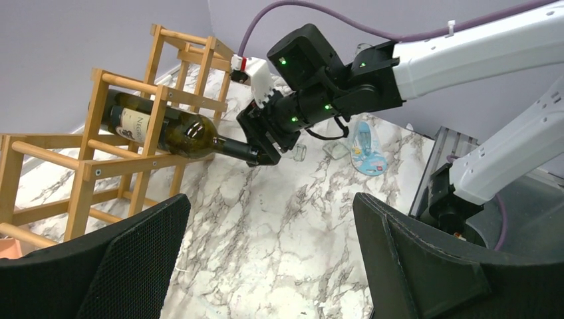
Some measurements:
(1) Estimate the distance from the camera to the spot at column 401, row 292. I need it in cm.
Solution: 9.3
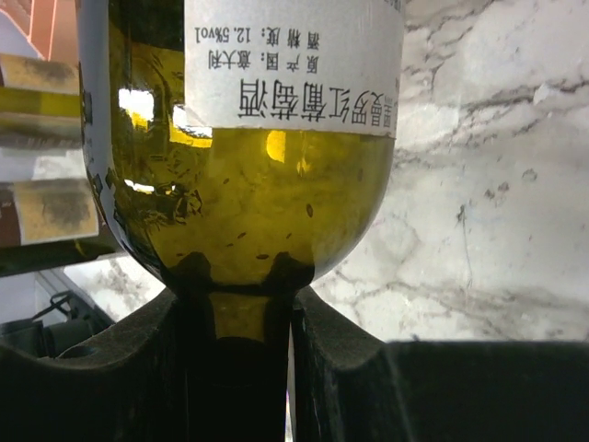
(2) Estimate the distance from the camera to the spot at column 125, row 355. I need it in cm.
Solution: 6.7
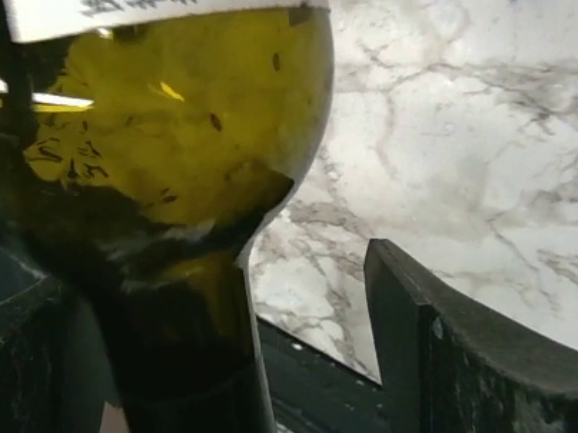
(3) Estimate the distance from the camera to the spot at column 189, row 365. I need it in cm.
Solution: 11.1
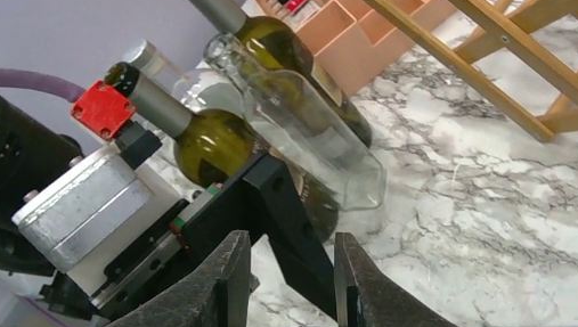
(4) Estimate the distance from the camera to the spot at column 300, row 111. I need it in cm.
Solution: 44.9
